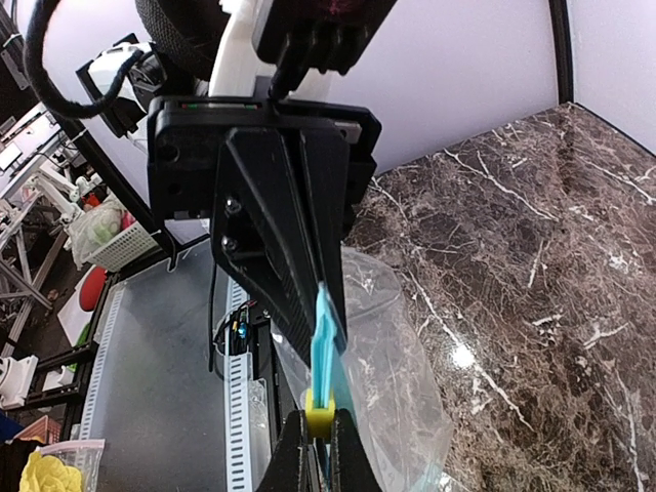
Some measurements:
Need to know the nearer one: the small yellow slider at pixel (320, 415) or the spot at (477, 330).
That would be the small yellow slider at pixel (320, 415).
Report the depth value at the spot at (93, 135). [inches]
I'd estimate 23.3 inches.
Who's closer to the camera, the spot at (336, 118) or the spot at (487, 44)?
The spot at (336, 118) is nearer.
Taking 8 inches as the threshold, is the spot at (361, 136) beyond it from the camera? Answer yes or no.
no
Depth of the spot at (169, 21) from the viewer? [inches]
Looks like 5.5 inches.
